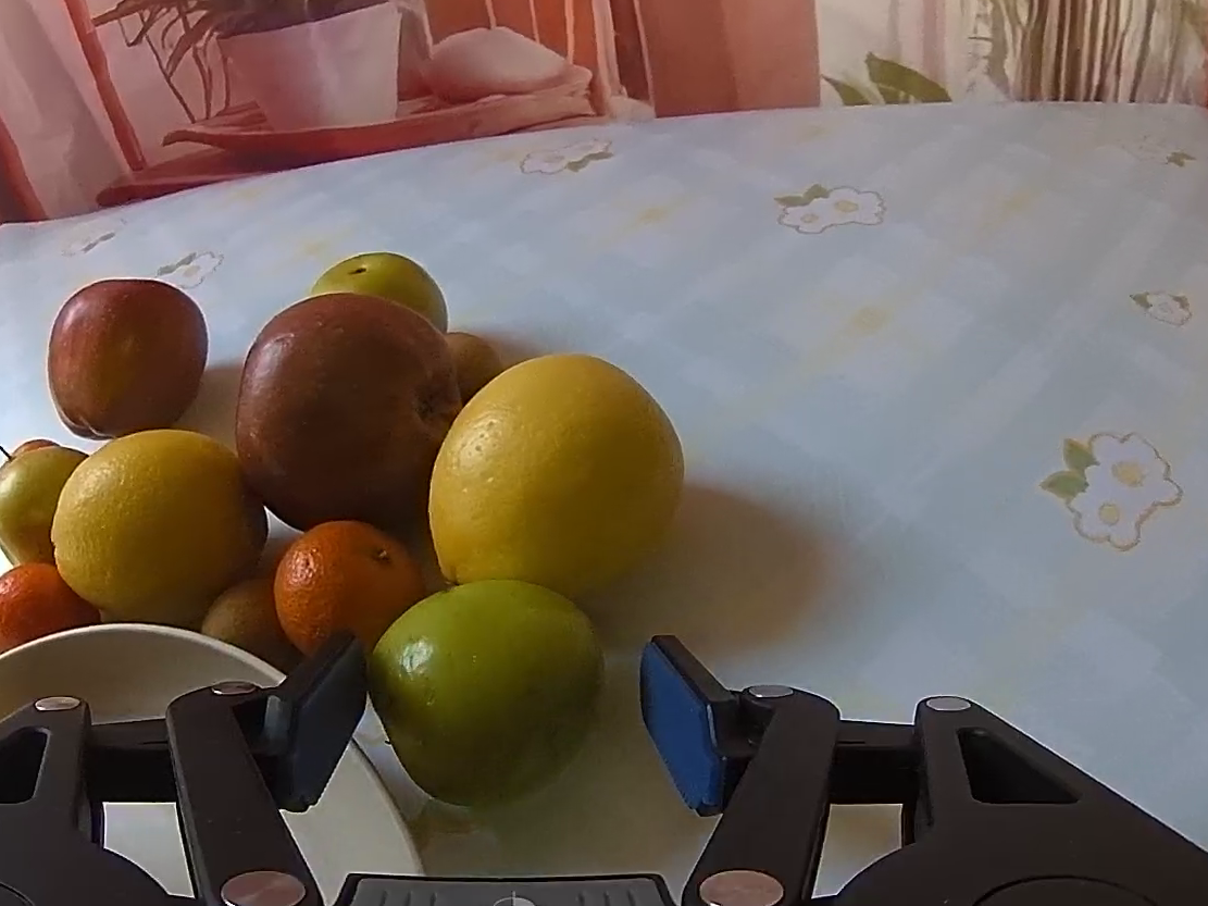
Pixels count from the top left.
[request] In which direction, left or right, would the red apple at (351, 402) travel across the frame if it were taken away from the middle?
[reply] Left.
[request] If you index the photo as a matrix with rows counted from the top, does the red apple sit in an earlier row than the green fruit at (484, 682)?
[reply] Yes.
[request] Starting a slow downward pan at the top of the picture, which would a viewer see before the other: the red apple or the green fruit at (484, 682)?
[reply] The red apple.
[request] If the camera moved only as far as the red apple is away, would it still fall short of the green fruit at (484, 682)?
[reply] No.
